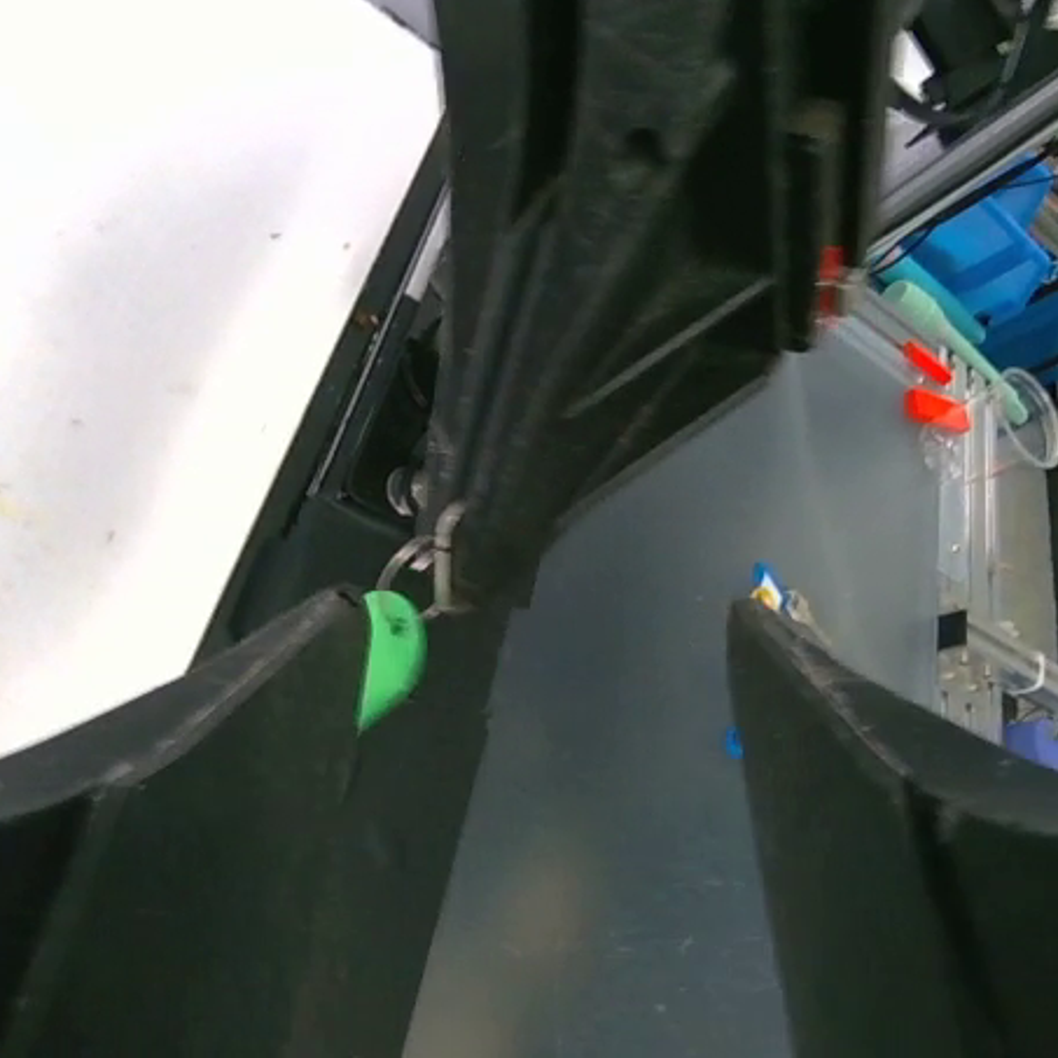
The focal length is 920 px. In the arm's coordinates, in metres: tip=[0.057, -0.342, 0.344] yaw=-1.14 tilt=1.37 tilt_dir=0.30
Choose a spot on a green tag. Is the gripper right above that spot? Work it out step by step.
Green tag: at (398, 631)
Spot straight below the gripper: (146, 813)
Offset right in the image ≈ -0.014 m (measured parallel to the ground, though from here the point appears right of the landing spot)
Offset up in the image ≈ 0.001 m
Image right, in the arm's axes = (cos(yaw), sin(yaw)) = (cos(-1.14), sin(-1.14)) = (0.418, -0.909)
Image up, in the arm's axes = (-sin(yaw), cos(yaw)) = (0.909, 0.418)
Move = offset right × image right + offset up × image up = -0.014 × (0.418, -0.909) + 0.001 × (0.909, 0.418) = (-0.005, 0.013) m
Goal = tip + move = (0.057, -0.342) + (-0.005, 0.013) = (0.052, -0.329) m
Length of the move = √((-0.005)² + 0.013²) = 0.014 m
Lined up (within 0.02 m)? 0.014 < 0.02, so yes
